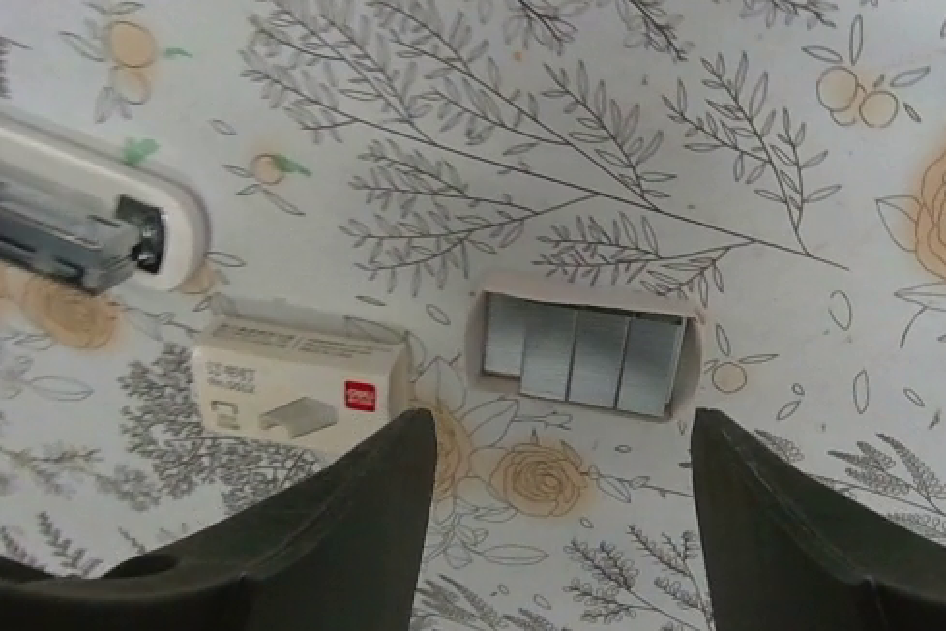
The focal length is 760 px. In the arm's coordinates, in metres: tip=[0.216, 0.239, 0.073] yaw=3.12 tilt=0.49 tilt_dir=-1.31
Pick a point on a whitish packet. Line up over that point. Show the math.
Whitish packet: pixel (300, 391)
Going straight down, the gripper lands at: (591, 336)
Offset right in the picture ≈ -0.076 m
Offset up in the picture ≈ -0.017 m
Picture right, in the arm's axes = (cos(yaw), sin(yaw)) = (cos(3.12), sin(3.12)) = (-1.000, 0.022)
Picture up, in the arm's axes = (-sin(yaw), cos(yaw)) = (-0.022, -1.000)
Move = offset right × picture right + offset up × picture up = -0.076 × (-1.000, 0.022) + (-0.017) × (-0.022, -1.000) = (0.076, 0.015) m
New position = tip + move = (0.216, 0.239) + (0.076, 0.015) = (0.292, 0.254) m
Distance to move = √(0.076² + 0.015²) = 0.077 m
Already lined up (within 0.02 m)? 0.077 ≥ 0.02, so no
